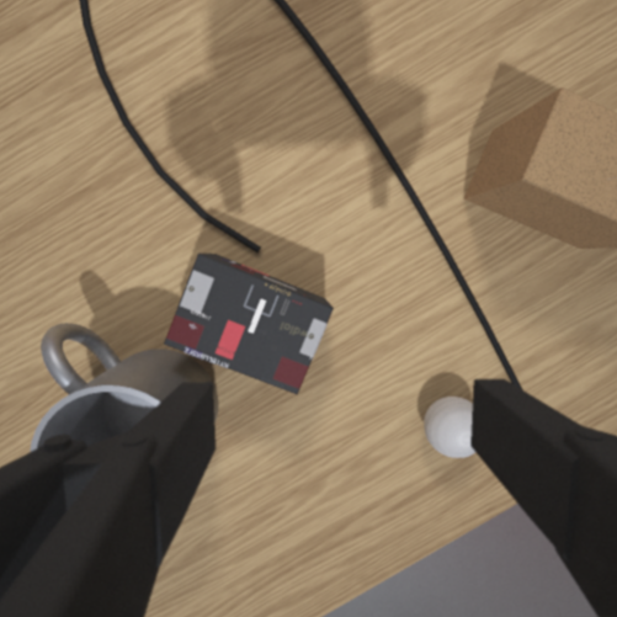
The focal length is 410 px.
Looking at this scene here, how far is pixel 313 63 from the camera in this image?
26.2cm

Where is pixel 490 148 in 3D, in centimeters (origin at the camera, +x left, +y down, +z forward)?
(-11.8, -10.3, 26.3)

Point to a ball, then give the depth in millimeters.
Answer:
(450, 426), 260 millimeters

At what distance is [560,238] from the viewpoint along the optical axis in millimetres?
278

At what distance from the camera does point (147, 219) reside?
0.269 m

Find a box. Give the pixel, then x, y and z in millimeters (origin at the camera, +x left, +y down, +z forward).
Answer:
[249,322], at (32, 8, 226)

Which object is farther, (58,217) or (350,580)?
(350,580)

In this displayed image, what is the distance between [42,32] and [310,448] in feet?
1.051

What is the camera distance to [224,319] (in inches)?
8.86

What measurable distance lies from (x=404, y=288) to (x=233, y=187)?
5.29 inches

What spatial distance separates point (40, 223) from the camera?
26.6 centimetres

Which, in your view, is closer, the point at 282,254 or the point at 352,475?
the point at 282,254

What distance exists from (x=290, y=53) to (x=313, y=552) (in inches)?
13.69

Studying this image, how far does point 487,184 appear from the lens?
248mm

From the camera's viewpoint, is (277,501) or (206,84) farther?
(277,501)

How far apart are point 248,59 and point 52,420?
0.239 meters

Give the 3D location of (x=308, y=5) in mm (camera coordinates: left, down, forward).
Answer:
(0, -191, 257)

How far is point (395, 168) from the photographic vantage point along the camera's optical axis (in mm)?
268

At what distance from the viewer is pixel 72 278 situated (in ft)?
0.890
